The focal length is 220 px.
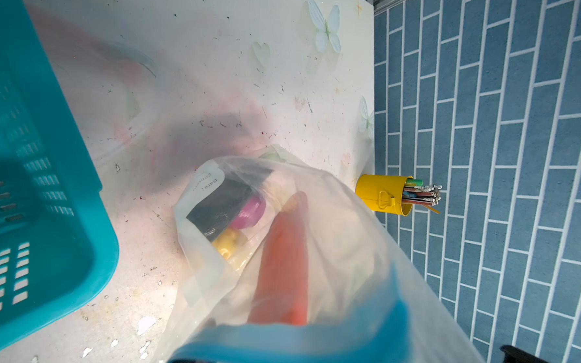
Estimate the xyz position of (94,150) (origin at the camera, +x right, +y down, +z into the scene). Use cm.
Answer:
(-19.6, -2.9, 21.3)

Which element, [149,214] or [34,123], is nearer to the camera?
[34,123]

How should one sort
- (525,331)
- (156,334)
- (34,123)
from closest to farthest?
(34,123) < (156,334) < (525,331)

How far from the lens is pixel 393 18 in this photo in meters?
0.639

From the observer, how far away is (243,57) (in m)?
0.331

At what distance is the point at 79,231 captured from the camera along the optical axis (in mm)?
140

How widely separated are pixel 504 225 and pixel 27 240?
2.718 feet

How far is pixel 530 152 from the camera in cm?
49.9

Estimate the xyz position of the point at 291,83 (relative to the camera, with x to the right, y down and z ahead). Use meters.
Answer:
(-0.001, -0.159, 0.402)

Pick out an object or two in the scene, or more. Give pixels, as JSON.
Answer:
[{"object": "bag", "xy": [333, 225]}]

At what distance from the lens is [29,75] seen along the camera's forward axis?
0.383 feet

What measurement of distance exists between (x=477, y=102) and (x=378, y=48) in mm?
292

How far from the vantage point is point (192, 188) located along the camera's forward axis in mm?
281

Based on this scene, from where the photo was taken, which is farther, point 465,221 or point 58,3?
point 465,221

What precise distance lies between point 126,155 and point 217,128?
11.3cm

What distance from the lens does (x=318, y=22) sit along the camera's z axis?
1.469 feet

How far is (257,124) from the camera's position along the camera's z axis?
0.354 meters

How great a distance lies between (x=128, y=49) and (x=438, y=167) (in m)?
0.696
